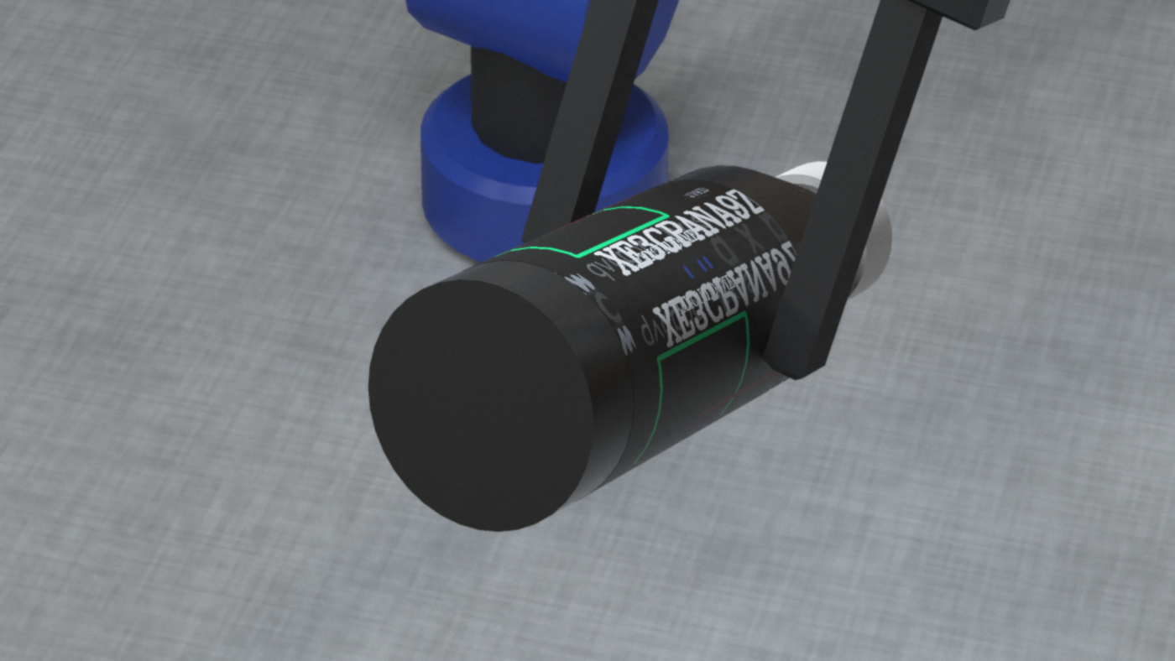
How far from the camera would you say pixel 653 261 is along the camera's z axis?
25.97 inches

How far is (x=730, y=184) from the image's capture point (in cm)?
70.3

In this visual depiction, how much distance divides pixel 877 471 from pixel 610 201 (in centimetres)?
13.0

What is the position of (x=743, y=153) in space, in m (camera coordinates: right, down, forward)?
(0.053, -0.060, 1.212)

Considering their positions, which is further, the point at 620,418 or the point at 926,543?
the point at 926,543

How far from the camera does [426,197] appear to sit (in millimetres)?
1168

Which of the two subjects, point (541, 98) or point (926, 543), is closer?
point (926, 543)

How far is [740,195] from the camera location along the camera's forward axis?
0.699 m

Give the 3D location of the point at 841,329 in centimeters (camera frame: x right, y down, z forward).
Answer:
(8.1, 0.0, 113.8)

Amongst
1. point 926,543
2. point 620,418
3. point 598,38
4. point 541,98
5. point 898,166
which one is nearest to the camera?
point 620,418

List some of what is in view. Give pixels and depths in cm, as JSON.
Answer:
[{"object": "bottle", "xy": [593, 344], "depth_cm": 63.0}]

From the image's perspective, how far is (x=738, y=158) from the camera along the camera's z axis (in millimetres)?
1210

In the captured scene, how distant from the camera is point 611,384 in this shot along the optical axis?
0.631 metres

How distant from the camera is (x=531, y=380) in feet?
2.066

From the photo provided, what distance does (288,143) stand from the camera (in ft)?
3.981

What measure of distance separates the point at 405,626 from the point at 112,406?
0.444 feet

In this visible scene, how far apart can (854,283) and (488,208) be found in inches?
16.02

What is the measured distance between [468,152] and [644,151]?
5.6 centimetres
